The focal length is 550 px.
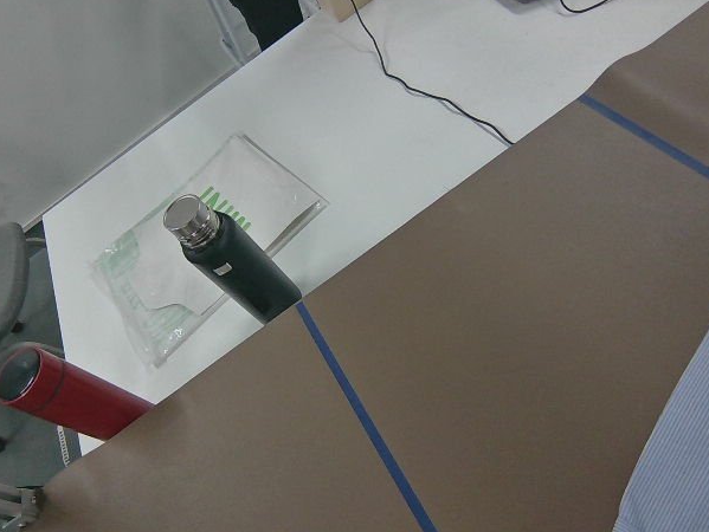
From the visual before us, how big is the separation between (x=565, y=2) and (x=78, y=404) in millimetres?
900

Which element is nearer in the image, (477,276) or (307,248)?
(477,276)

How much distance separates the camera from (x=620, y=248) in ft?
1.699

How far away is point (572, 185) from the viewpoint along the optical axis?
1.884 feet

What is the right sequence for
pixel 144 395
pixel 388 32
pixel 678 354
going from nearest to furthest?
1. pixel 678 354
2. pixel 144 395
3. pixel 388 32

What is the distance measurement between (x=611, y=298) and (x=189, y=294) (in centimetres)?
59.8

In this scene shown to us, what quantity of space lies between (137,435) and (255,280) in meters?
0.219

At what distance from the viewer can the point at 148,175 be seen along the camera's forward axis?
1.066 metres

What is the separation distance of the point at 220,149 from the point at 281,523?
713 mm

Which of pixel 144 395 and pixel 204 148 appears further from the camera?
pixel 204 148

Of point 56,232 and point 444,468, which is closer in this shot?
point 444,468

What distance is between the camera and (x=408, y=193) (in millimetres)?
797

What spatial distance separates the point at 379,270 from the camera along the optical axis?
0.611 metres

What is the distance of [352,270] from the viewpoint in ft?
2.050

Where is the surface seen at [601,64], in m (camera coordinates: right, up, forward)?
(0.351, 0.287, 0.787)

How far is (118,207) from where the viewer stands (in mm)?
1047

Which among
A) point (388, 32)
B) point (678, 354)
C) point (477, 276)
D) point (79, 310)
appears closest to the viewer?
point (678, 354)

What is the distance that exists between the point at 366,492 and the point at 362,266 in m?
0.241

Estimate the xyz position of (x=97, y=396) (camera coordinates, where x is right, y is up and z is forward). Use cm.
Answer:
(-28.9, -14.7, 61.4)

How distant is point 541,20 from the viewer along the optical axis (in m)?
0.881

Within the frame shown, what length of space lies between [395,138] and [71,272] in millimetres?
628

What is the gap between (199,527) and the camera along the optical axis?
0.530m

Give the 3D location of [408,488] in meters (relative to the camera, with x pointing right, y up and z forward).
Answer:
(0.047, -0.194, 0.476)
